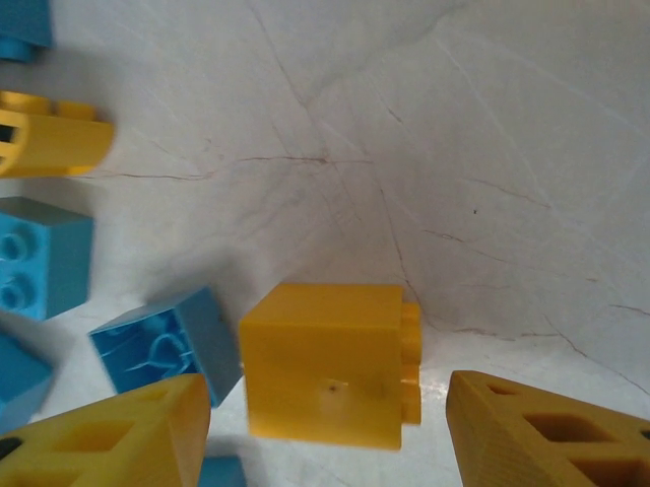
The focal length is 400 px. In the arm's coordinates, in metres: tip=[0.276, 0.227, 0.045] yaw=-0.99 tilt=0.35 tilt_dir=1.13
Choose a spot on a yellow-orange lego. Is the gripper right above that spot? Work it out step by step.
Yellow-orange lego: pixel (332, 352)
Spot straight below the gripper: (327, 392)
Gap right in the image: about 0.002 m
Gap up in the image: about 0.011 m
Image right, in the arm's axes = (cos(yaw), sin(yaw)) = (cos(-0.99), sin(-0.99)) = (0.549, -0.836)
Image up, in the arm's axes = (-sin(yaw), cos(yaw)) = (0.836, 0.549)
Move = gap right * image right + gap up * image up = 0.002 * (0.549, -0.836) + 0.011 * (0.836, 0.549) = (0.010, 0.004) m
Target = tip + move = (0.276, 0.227) + (0.010, 0.004) = (0.286, 0.231) m
Distance to move = sqrt(0.010^2 + 0.004^2) = 0.011 m
Lined up (within 0.02 m)? 0.011 < 0.02, so yes
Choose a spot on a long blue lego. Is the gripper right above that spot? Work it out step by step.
Long blue lego: pixel (46, 238)
Spot straight below the gripper: (327, 392)
Gap right in the image: about -0.087 m
Gap up in the image: about 0.033 m
Image right, in the arm's axes = (cos(yaw), sin(yaw)) = (cos(-0.99), sin(-0.99)) = (0.549, -0.836)
Image up, in the arm's axes = (-sin(yaw), cos(yaw)) = (0.836, 0.549)
Move = gap right * image right + gap up * image up = -0.087 * (0.549, -0.836) + 0.033 * (0.836, 0.549) = (-0.020, 0.091) m
Target = tip + move = (0.276, 0.227) + (-0.020, 0.091) = (0.256, 0.318) m
Distance to move = sqrt((-0.020)^2 + 0.091^2) = 0.093 m
Lined up (within 0.02 m)? 0.093 >= 0.02, so no
